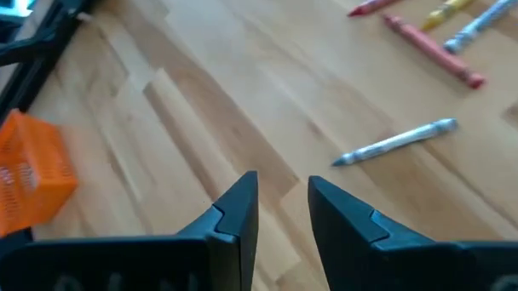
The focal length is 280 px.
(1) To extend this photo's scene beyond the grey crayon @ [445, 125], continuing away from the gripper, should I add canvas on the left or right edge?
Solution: right
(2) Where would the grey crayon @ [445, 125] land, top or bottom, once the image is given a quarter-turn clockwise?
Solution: bottom
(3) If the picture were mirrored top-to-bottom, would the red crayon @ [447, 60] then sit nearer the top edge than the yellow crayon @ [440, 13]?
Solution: yes
